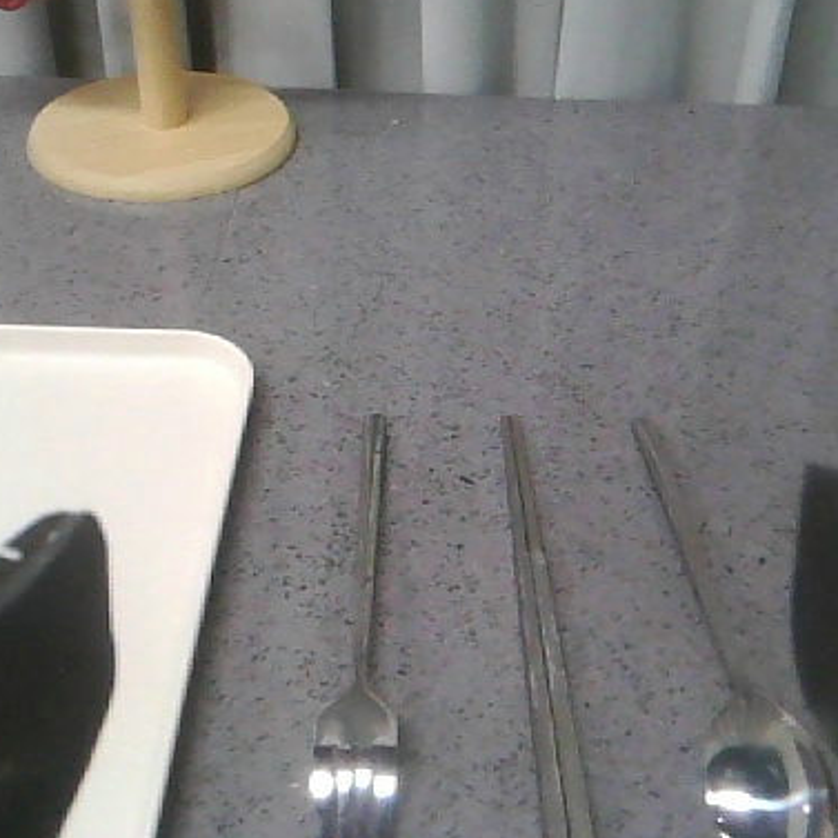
Along the gripper's pointing direction, would the spoon lie beyond a 30 cm advance?
Answer:
No.
What's the distance to the fork at pixel (x=354, y=732) from the camera position?
Answer:
32.6 cm.
In the wrist image, what vertical offset does the fork at pixel (x=354, y=732) have from the end effector's pointing axis?
Answer:
Down by 16.8 cm.
How should I move — left/right, up/down — so the gripper aims at the spoon?
Answer:
Right by 9.1 cm; down by 17.7 cm.
